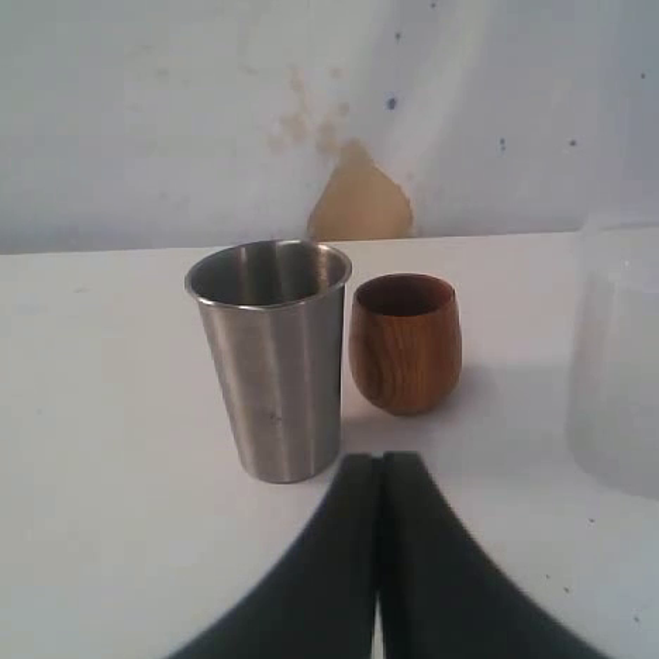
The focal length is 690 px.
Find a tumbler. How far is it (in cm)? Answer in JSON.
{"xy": [273, 361], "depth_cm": 35.1}
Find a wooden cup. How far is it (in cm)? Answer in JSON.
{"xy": [404, 341], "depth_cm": 42.9}
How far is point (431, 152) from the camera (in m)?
0.71
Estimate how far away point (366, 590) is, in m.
0.08
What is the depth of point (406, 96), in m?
0.68
